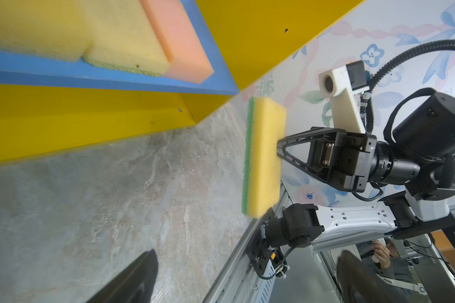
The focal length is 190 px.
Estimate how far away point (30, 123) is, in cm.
20.4
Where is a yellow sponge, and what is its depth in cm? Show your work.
Pixel: (266, 113)
Edges: (260, 216), (268, 98)
Size in pixels = sqrt((268 - 260)^2 + (216 - 98)^2) = 118 px
True size: about 11.3 cm
Distance = focal length * true size / size in pixels = 190 * 11.3 / 118 = 18.2 cm
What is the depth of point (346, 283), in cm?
8.4
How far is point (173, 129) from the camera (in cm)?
39.5
